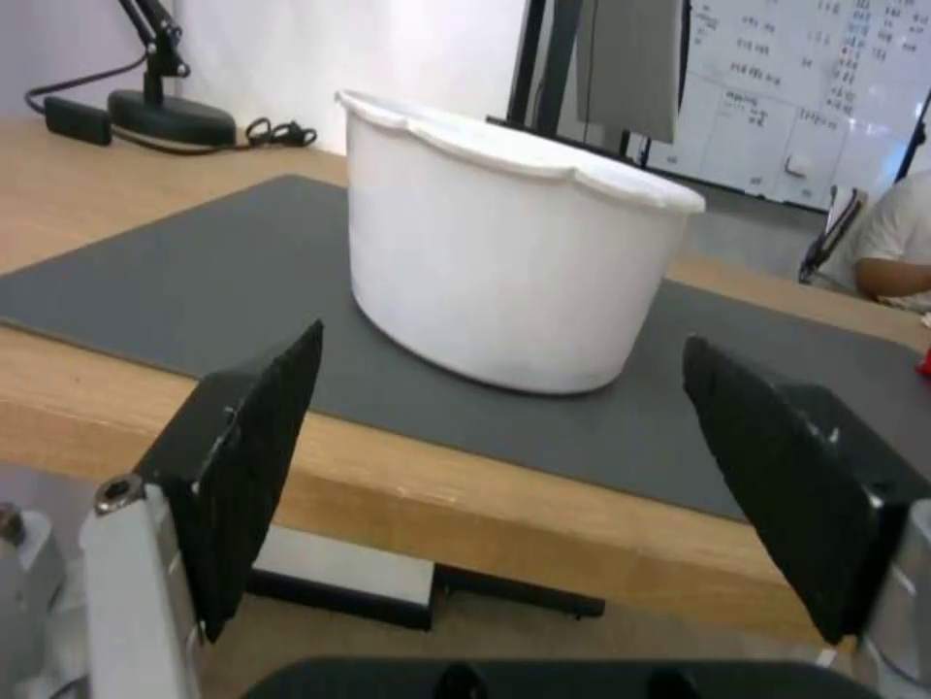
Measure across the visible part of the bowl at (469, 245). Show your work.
Real span ≈ 17.6 cm
Edges: (349, 206), (650, 304)
Span in pixels = sqrt((650 - 349)^2 + (304 - 206)^2) = 317 px
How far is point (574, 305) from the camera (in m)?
0.24
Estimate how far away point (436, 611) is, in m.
1.30
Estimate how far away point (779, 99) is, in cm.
264.7
